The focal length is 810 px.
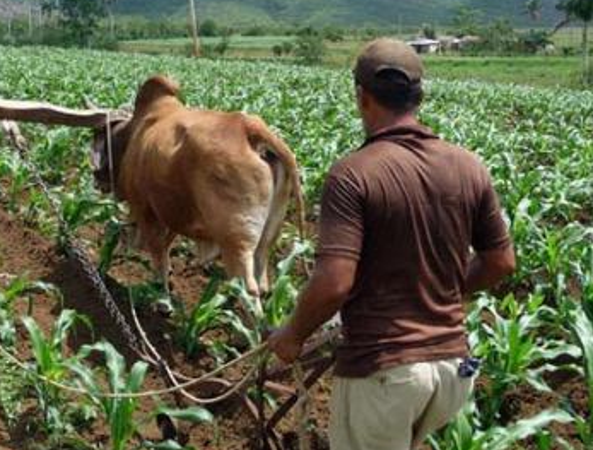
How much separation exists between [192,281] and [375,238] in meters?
4.72

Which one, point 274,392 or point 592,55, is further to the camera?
point 592,55

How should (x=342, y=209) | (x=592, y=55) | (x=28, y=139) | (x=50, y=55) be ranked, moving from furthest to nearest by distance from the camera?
1. (x=592, y=55)
2. (x=50, y=55)
3. (x=28, y=139)
4. (x=342, y=209)

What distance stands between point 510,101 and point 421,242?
20.1 m

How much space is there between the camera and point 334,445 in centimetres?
289

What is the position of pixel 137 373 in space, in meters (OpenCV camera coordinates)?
(-0.80, 0.75, 4.02)

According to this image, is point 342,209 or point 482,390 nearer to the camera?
point 342,209

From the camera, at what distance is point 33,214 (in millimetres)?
8363

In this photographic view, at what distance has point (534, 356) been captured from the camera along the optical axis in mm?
4661

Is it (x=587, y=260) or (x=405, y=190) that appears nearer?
(x=405, y=190)

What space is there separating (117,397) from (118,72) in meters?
21.2

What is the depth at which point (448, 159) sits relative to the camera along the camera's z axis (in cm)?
276

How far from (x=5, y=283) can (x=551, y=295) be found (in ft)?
15.1

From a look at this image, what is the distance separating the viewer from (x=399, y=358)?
2.69 m

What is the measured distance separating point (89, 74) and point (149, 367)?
1842 cm

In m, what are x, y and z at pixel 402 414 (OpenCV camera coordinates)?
(0.36, 0.65, 2.72)

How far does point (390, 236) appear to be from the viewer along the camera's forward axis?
266 cm

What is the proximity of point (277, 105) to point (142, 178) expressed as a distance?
10.7m

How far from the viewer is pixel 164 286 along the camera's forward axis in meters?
6.40

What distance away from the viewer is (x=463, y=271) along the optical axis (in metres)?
2.91

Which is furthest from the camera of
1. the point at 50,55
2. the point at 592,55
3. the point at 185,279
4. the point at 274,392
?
the point at 592,55

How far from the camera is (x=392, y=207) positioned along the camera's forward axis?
2.63m

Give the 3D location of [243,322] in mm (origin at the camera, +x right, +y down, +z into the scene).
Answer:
(-383, 707, 5816)
